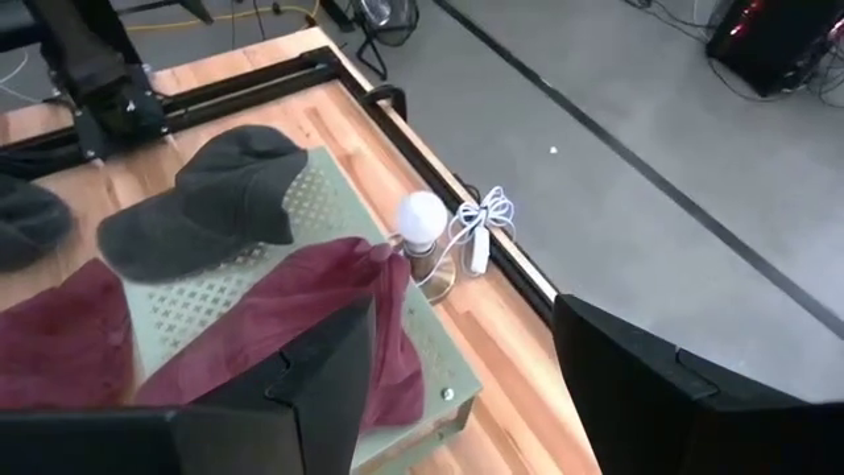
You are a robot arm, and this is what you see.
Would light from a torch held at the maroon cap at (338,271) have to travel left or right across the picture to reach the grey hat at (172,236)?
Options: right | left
left
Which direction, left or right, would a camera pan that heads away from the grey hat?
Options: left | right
right
